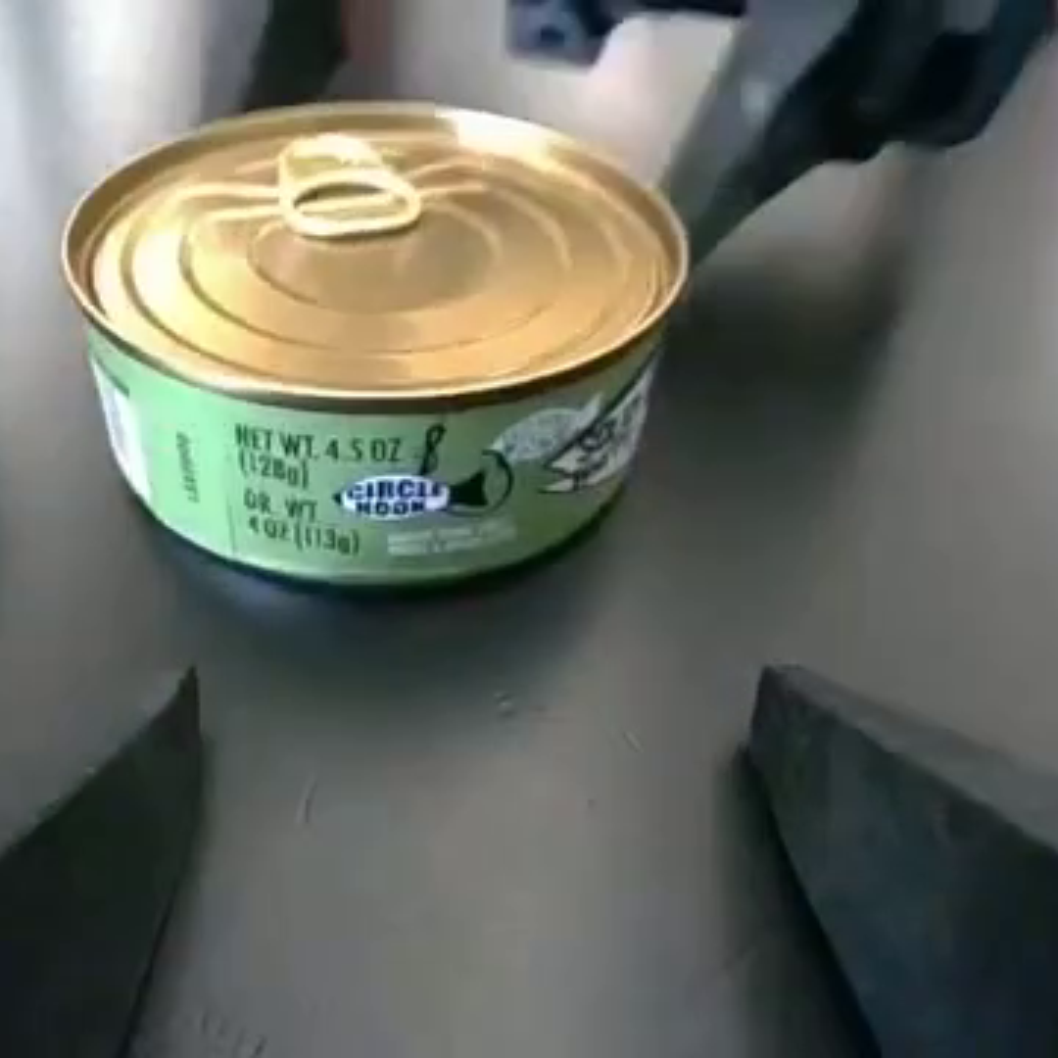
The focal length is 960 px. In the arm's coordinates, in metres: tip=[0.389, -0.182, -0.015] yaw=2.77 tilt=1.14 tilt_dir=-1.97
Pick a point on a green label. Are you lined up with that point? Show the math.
Green label: pixel (374, 492)
Where the gripper would land if it went straight down: (479, 724)
Error right in the picture ≈ -0.014 m
Error up in the picture ≈ 0.021 m
Picture right, in the arm's axes = (cos(yaw), sin(yaw)) = (cos(2.77), sin(2.77)) = (-0.932, 0.363)
Picture up, in the arm's axes = (-sin(yaw), cos(yaw)) = (-0.363, -0.932)
Move = error right · picture right + error up · picture up = -0.014 · (-0.932, 0.363) + 0.021 · (-0.363, -0.932) = (0.005, -0.025) m
Goal = tip + move = (0.389, -0.182) + (0.005, -0.025) = (0.394, -0.207) m
Distance to move = √(0.005² + (-0.025)²) = 0.025 m
Lined up (within 0.02 m)? 0.025 ≥ 0.02, so no
